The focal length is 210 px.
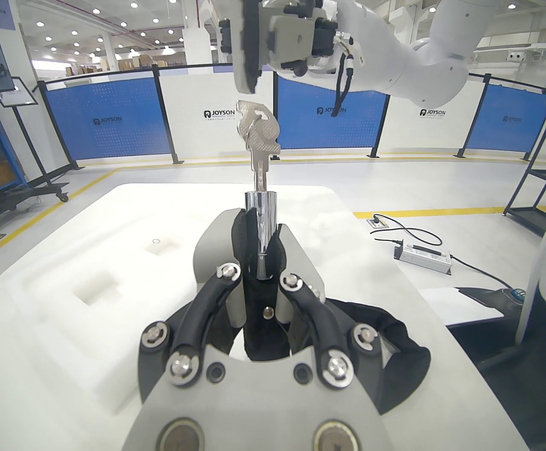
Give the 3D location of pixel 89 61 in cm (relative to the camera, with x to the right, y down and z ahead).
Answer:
(-302.6, -296.7, 328.1)

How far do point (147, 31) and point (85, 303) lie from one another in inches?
221.53

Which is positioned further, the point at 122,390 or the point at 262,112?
the point at 122,390

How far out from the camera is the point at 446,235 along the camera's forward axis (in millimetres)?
1381

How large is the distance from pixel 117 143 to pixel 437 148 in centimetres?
462.4

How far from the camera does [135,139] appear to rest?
8.918 feet

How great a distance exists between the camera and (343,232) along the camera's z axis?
0.39 meters

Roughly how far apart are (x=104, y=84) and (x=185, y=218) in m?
3.19

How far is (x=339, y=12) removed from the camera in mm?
216

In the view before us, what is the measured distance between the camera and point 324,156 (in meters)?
2.93

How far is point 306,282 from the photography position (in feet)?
0.30

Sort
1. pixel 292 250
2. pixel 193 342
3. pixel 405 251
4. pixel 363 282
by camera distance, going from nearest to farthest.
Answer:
pixel 193 342 < pixel 292 250 < pixel 363 282 < pixel 405 251

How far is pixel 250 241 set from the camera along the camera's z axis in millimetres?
119

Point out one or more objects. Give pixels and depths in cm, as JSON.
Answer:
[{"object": "chrome lock cylinder", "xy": [262, 232], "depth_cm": 11.9}, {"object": "silver key", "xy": [258, 139], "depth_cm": 11.4}]

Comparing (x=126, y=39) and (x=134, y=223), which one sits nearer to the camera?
(x=134, y=223)

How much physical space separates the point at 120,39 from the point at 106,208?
18.009ft

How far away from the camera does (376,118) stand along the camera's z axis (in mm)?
2609

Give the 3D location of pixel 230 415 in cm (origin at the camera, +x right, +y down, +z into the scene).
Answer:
(-0.8, 4.7, 4.9)
